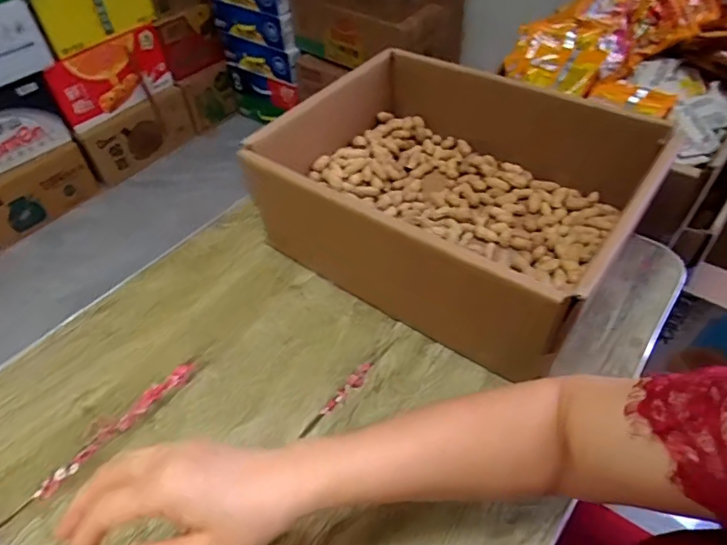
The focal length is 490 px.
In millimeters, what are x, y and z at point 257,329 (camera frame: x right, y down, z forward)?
(-120, 64, 558)

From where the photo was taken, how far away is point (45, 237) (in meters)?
1.717

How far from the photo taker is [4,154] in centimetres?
160.0

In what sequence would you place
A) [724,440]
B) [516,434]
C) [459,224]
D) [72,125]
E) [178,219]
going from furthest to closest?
[178,219] → [72,125] → [459,224] → [516,434] → [724,440]

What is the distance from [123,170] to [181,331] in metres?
1.582

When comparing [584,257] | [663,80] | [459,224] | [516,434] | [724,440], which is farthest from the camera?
[663,80]

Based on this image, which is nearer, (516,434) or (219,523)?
(219,523)

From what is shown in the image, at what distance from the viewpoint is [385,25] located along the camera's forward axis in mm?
1450

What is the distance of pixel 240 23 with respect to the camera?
182.9 centimetres

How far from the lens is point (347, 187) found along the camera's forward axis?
25.25 inches

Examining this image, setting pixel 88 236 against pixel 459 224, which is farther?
pixel 88 236

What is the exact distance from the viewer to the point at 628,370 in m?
0.488

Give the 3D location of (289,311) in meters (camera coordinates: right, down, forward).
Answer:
(-0.086, 0.045, 0.572)

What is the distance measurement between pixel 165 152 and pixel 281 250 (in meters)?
1.593

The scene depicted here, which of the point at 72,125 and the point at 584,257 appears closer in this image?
the point at 584,257

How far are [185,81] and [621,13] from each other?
1.735 meters

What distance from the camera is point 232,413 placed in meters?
0.486

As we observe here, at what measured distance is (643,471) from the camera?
27.4 centimetres

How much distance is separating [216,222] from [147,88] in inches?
58.26

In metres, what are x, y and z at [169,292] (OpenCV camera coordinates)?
(-0.239, 0.024, 0.608)

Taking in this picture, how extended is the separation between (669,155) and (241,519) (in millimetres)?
477

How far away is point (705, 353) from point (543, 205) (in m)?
0.714

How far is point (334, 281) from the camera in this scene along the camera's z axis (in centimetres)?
59.1
